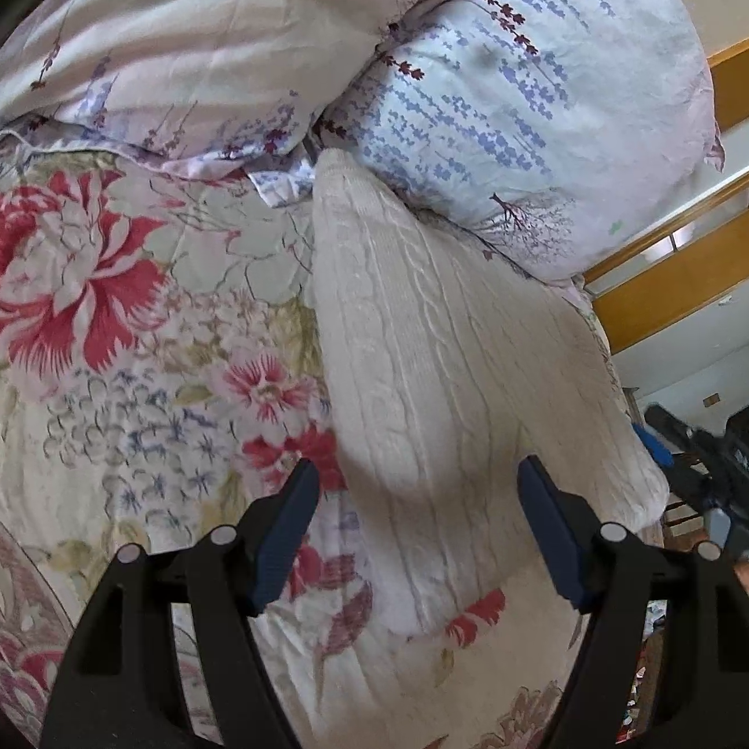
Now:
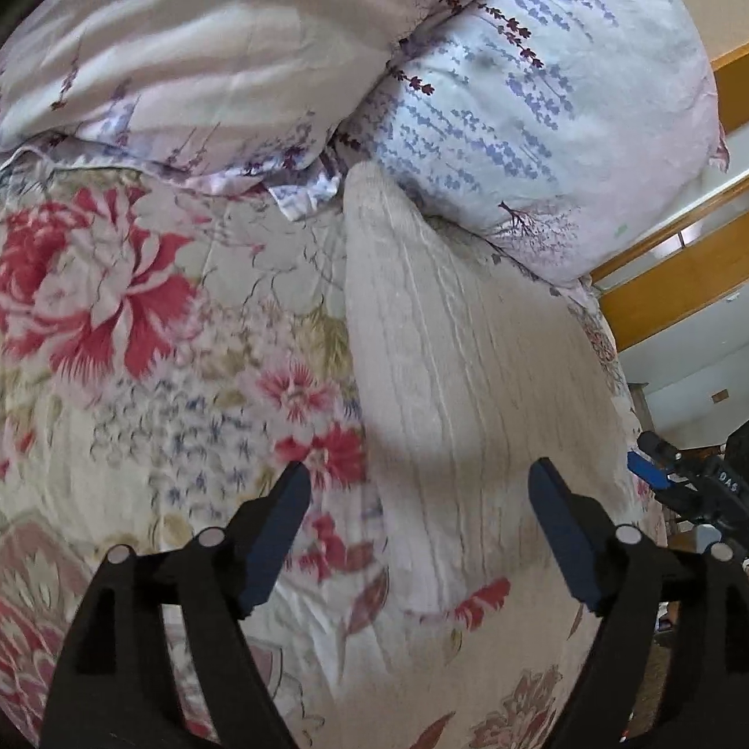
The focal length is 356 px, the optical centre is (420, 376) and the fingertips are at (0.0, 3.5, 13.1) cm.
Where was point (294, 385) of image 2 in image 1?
[265, 380]
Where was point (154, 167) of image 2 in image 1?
[131, 150]
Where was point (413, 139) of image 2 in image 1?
[401, 126]
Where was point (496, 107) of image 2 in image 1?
[489, 94]
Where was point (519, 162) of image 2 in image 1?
[512, 152]
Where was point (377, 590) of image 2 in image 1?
[358, 607]
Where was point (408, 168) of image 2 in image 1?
[396, 156]
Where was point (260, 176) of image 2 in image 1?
[240, 160]
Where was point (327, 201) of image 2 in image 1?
[310, 188]
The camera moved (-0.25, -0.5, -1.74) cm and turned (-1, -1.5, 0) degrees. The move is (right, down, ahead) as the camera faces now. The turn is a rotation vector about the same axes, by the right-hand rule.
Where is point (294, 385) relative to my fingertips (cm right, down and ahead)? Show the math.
In image 1: (265, 380)
Lens distortion: too large to triangulate
Depth ≈ 15.9 cm
Right of the camera ≈ -5.9 cm
Down from the camera ≈ 0.4 cm
Offset = (right, down, depth) - fingertips = (-5.9, 0.4, 15.9) - (0.0, 3.5, 13.1) = (-5.9, -3.1, 2.8) cm
Between the fingers? no
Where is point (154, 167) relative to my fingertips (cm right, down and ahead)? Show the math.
In image 1: (131, 150)
Lens distortion: too large to triangulate
Depth ≈ 13.2 cm
Right of the camera ≈ -15.0 cm
Down from the camera ≈ -11.8 cm
Offset = (right, down, depth) - fingertips = (-15.0, -11.8, 13.2) - (0.0, 3.5, 13.1) = (-15.0, -15.3, 0.1) cm
Between the fingers? no
